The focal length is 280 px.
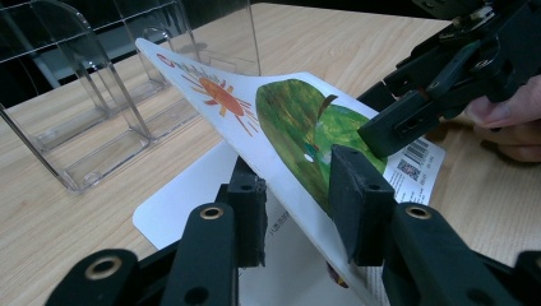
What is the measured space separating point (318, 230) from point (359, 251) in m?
0.018

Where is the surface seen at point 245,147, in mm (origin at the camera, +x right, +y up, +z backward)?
(-9, 2, -99)

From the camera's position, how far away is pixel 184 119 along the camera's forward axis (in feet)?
1.007

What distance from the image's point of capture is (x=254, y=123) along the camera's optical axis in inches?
5.13

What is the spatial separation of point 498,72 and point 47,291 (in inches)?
11.80

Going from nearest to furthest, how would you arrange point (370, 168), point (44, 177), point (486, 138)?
1. point (370, 168)
2. point (486, 138)
3. point (44, 177)

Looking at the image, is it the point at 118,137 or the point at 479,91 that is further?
the point at 118,137

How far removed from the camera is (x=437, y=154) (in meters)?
0.204

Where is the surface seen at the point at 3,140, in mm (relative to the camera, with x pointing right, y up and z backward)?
(-318, 15, -327)

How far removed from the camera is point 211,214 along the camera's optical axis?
72 millimetres

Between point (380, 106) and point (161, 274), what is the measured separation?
0.225m

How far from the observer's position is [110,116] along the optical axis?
1.094 feet

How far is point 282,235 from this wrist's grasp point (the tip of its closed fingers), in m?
0.086

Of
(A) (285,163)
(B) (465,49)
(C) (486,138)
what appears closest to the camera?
(A) (285,163)

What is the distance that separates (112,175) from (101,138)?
0.073 metres

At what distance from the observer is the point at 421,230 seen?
63 millimetres

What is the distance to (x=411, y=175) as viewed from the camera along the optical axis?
0.606 ft

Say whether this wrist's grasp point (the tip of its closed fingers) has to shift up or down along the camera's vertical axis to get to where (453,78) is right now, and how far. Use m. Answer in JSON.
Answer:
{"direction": "up", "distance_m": 0.049}

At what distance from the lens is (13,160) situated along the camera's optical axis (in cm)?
29.6

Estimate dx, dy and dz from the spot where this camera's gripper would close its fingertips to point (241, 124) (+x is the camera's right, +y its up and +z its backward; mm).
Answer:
(-22, 19, -2)

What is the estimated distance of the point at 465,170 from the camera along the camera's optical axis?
0.209 metres

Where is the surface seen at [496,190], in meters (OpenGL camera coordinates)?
(0.158, -0.026, -0.192)

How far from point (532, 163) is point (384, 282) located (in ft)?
0.700

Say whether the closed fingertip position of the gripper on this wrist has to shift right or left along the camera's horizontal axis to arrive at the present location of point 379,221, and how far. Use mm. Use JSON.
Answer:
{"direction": "right", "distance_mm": 20}

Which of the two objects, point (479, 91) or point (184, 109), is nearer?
point (479, 91)

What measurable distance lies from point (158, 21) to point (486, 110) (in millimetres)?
298

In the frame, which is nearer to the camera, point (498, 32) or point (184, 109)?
point (498, 32)
